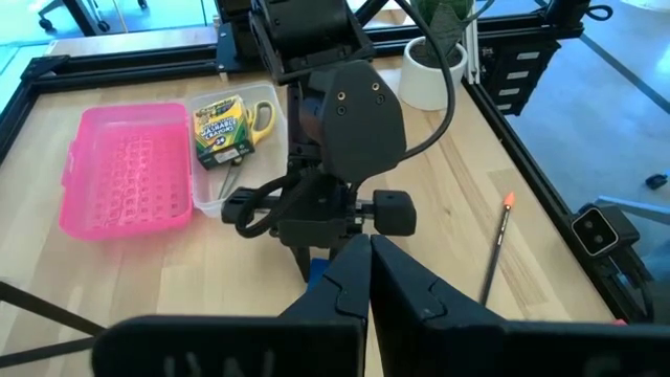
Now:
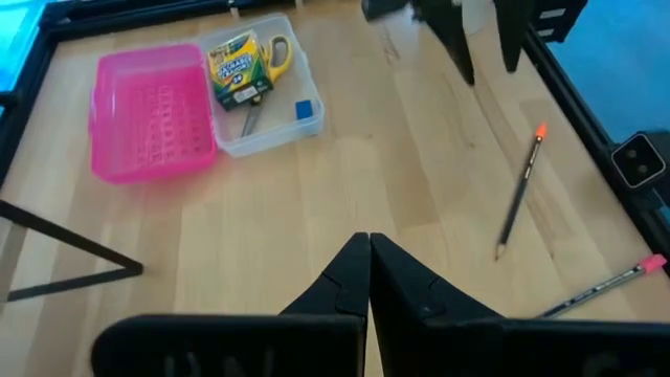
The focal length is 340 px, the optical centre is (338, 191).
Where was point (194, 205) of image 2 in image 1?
[171, 267]
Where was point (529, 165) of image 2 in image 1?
[501, 233]
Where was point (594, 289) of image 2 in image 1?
hidden
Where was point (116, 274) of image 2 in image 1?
[82, 344]
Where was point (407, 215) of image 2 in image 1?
hidden
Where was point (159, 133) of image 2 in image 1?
[136, 188]
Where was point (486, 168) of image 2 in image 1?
[460, 233]
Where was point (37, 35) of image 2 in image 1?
[18, 86]
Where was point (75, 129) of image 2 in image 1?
[48, 182]
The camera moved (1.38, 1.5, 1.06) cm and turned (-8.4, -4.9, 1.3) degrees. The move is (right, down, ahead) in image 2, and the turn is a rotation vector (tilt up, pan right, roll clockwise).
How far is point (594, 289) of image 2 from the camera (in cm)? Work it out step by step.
Match in image 1: hidden, so can't triangulate
Estimated depth ≈ 31.0 cm
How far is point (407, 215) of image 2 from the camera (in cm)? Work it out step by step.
Match in image 1: hidden, so can't triangulate
Estimated depth ≈ 36.4 cm
